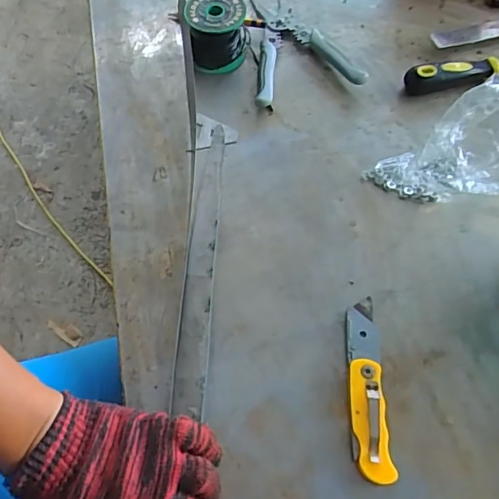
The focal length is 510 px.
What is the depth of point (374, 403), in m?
0.409
